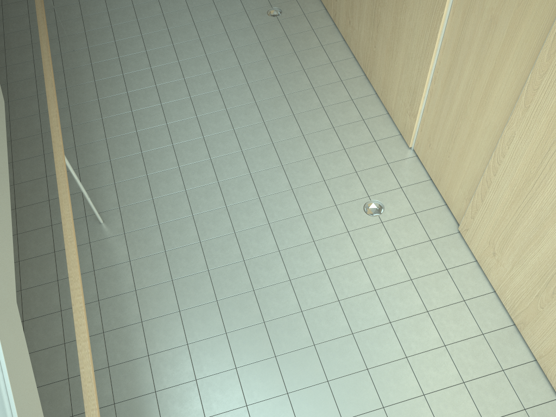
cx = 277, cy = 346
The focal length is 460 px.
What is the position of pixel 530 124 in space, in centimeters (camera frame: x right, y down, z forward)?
(158, -139, 289)

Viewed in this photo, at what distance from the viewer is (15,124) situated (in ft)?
16.2

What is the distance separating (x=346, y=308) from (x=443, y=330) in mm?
787

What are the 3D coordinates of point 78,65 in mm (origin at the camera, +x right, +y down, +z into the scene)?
(-2303, -3246, 5325)

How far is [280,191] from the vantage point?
4.37 meters

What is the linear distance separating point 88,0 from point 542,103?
5.86m

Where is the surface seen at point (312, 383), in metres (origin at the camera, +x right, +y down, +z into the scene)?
(0.26, 0.28, 3.53)

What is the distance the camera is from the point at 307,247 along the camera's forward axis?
407cm

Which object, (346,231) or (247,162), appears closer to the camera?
(346,231)

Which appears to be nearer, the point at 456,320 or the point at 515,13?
the point at 515,13

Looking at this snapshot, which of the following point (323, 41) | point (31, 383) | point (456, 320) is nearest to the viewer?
point (31, 383)

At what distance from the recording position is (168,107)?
4.95 metres

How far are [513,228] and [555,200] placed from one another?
468 millimetres

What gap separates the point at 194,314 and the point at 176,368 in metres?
0.50

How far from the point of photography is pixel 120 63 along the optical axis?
5303mm

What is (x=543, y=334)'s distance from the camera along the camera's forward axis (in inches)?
131

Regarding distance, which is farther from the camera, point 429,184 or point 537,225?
point 429,184

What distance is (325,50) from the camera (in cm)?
522

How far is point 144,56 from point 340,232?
3.37 metres

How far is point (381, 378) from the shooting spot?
352 centimetres

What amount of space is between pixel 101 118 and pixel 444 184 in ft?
11.8

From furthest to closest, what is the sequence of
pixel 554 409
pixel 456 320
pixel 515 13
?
pixel 456 320 → pixel 554 409 → pixel 515 13

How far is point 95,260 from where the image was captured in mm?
4127
